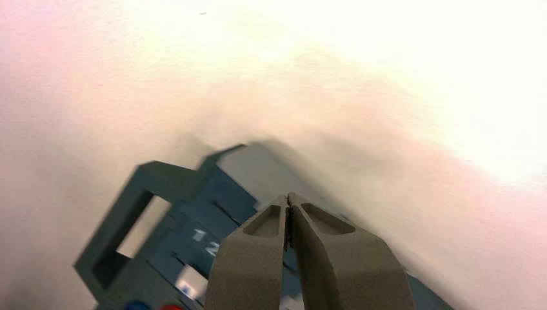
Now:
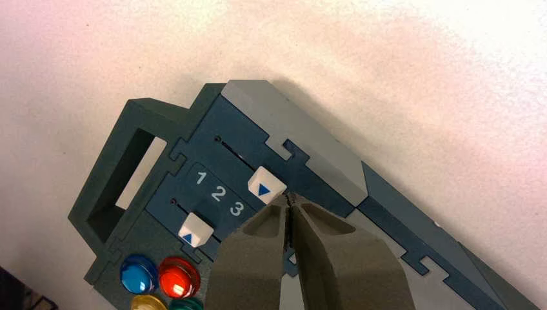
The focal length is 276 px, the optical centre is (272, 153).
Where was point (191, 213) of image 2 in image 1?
[187, 265]
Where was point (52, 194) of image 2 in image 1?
[53, 235]
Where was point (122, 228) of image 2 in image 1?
[124, 277]
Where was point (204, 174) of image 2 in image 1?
[202, 232]
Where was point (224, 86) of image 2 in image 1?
[221, 158]
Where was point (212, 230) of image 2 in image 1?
[206, 281]
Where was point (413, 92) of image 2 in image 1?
[386, 155]
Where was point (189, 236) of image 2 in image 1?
[184, 286]
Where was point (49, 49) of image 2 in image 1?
[64, 104]
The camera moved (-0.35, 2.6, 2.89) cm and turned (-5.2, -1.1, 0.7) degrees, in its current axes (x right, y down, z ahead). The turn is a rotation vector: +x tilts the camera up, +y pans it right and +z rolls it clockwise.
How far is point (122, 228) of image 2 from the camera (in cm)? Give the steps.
In image 1: (124, 277)
Lens distortion: small
With the camera's turn undone = (124, 277) rotated by (5.2, 1.1, -0.7) degrees = (137, 249)
Disparity in y = 249 - 228 = 21 px
Pixels from centre = 249 - 153 = 96 px
Depth = (focal length * move down - pixels from centre * move ahead) / disparity = (276 * 2.6 - 96 * 2.89) / 21 = (717.6 - 277.44) / 21 = 440.16 / 21 = 21.0 cm
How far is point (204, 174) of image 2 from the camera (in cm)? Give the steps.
In image 1: (202, 232)
Lens distortion: small
With the camera's turn undone = (202, 232) rotated by (5.2, 1.1, -0.7) degrees = (210, 206)
Disparity in y = 206 - 174 = 32 px
Pixels from centre = 206 - 153 = 53 px
Depth = (focal length * move down - pixels from centre * move ahead) / disparity = (276 * 2.6 - 53 * 2.89) / 32 = (717.6 - 153.17) / 32 = 564.43 / 32 = 17.6 cm
